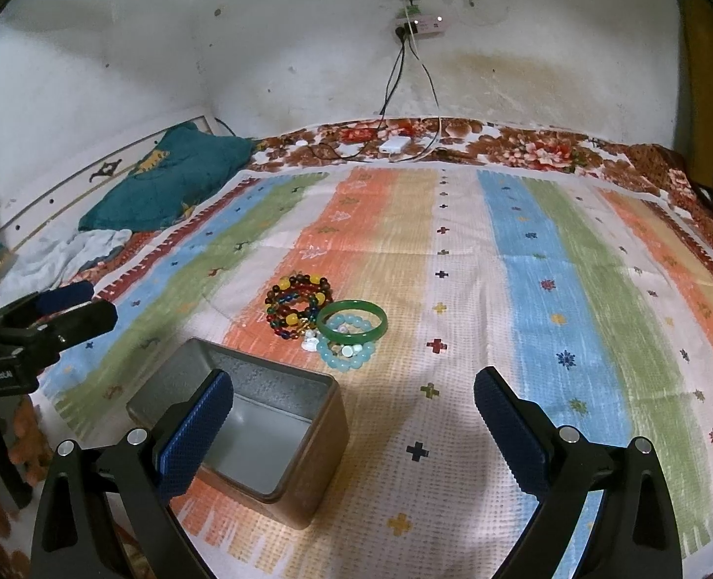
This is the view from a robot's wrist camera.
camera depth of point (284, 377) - 20.3 cm
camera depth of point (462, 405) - 22.1 cm
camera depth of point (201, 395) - 8.4 cm
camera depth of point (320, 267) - 41.2 cm
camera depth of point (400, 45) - 78.0 cm
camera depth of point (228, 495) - 16.6 cm
